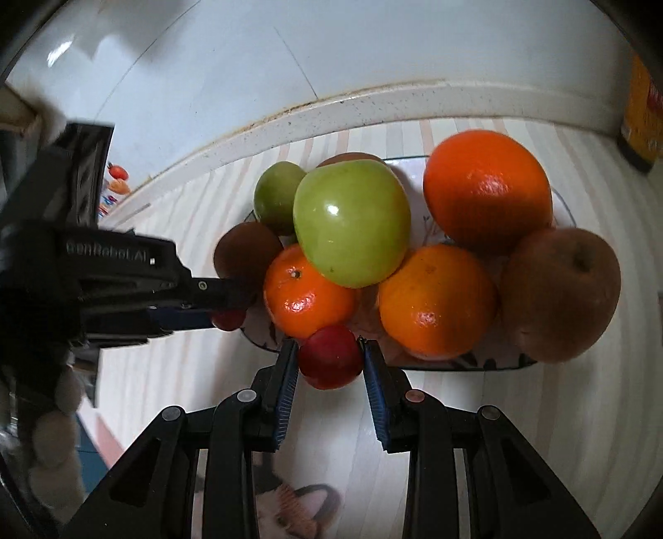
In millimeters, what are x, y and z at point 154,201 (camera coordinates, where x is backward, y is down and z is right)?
(-427, -169, -370)

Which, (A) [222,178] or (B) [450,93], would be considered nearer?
(B) [450,93]

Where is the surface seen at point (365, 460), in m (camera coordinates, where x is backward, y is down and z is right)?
(-0.138, 0.117, 0.023)

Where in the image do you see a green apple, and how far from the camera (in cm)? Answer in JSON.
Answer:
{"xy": [352, 224], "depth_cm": 9.5}

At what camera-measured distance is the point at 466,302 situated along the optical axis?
10.2cm

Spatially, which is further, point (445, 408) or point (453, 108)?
point (453, 108)

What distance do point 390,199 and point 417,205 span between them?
10.0 cm

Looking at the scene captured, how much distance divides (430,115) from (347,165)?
8.23 inches

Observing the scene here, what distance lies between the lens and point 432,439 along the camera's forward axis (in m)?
0.054

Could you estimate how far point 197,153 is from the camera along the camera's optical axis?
322mm

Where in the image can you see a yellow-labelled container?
(642,112)

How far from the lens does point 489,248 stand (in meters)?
0.118

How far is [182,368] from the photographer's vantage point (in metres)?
0.227

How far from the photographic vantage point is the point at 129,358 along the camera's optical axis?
0.917ft

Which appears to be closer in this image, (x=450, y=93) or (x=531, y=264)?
(x=531, y=264)

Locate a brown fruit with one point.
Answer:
(560, 294)

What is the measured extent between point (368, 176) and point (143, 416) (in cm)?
35.9

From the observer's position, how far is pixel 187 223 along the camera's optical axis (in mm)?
322

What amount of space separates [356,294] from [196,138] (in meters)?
0.343

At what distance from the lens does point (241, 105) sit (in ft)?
0.815
